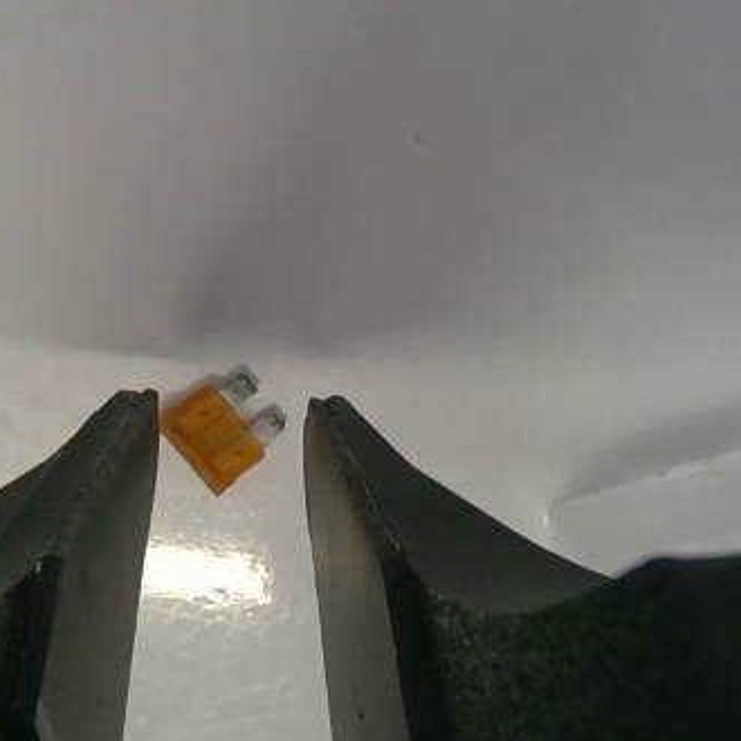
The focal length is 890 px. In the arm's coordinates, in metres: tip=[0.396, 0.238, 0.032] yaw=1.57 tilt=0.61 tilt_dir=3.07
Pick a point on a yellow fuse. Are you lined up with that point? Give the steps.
Yellow fuse: at (207, 425)
Where the gripper would land if it went straight down: (212, 384)
Gap right in the picture ≈ -0.001 m
Gap up in the picture ≈ -0.008 m
Picture right, in the arm's axes = (cos(yaw), sin(yaw)) = (cos(1.57), sin(1.57)) = (0.001, 1.000)
Picture up, in the arm's axes = (-sin(yaw), cos(yaw)) = (-1.000, 0.001)
Move = gap right * picture right + gap up * picture up = -0.001 * (0.001, 1.000) + (-0.008) * (-1.000, 0.001) = (0.008, -0.001) m
Target = tip + move = (0.396, 0.238) + (0.008, -0.001) = (0.404, 0.237) m
Length of the move = sqrt(0.008^2 + (-0.001)^2) = 0.008 m
Lined up (within 0.02 m)? 0.008 < 0.02, so yes
